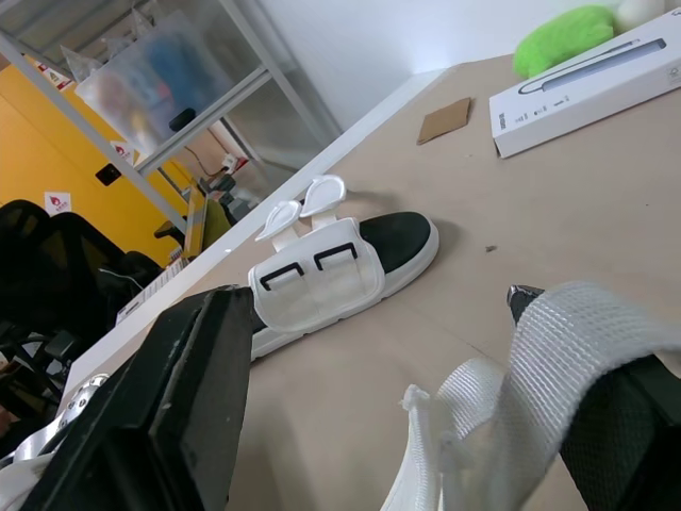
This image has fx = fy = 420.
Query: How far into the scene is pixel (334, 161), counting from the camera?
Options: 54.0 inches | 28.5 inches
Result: 28.5 inches
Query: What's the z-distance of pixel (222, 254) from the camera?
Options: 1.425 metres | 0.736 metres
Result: 0.736 metres
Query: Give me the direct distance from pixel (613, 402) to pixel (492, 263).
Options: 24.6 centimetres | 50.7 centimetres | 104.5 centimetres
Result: 24.6 centimetres
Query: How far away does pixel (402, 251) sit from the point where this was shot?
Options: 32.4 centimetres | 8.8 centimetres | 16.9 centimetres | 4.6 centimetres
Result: 32.4 centimetres
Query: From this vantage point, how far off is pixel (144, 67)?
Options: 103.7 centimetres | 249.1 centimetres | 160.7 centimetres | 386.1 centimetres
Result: 103.7 centimetres
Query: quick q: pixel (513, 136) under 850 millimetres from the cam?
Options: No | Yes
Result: Yes
